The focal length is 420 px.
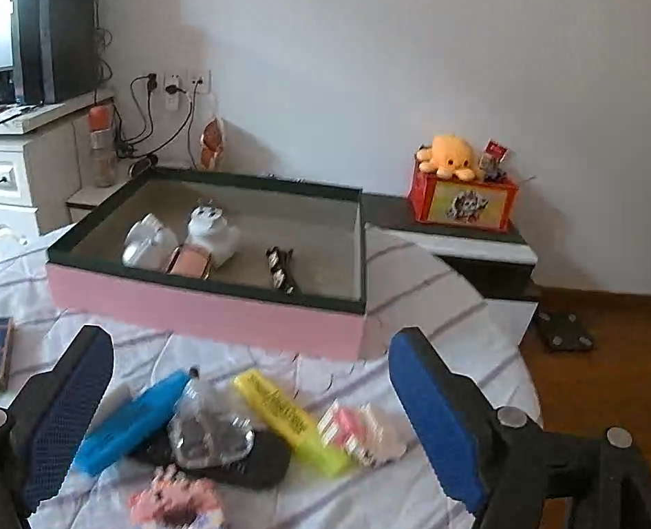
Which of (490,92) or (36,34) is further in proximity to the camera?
(490,92)

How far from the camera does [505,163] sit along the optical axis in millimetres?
1422

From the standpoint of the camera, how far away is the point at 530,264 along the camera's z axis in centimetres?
120.2

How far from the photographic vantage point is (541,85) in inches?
50.21

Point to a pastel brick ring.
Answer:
[181, 514]

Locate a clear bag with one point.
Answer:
[215, 439]

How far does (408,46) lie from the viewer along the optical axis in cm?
123.5

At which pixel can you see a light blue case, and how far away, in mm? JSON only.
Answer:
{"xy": [133, 421], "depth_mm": 229}

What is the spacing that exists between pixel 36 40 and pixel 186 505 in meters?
1.300

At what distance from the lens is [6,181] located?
3.006 ft

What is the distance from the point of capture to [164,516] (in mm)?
186

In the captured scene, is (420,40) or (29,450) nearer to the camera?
(29,450)

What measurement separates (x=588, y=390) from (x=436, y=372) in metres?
1.564

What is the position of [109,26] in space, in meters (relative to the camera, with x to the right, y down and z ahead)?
(-0.733, -0.835, 1.178)

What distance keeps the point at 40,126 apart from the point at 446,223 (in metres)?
1.263

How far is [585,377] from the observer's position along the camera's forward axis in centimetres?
132.6

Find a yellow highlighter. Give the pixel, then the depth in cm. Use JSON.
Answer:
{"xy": [291, 411], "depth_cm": 27.4}

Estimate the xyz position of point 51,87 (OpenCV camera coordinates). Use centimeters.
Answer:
(-79.4, -51.9, 98.3)

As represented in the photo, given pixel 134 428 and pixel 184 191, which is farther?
pixel 184 191

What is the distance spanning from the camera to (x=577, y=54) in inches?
47.47

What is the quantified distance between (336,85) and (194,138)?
525 mm

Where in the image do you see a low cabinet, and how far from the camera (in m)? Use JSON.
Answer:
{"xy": [463, 232], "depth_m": 1.292}
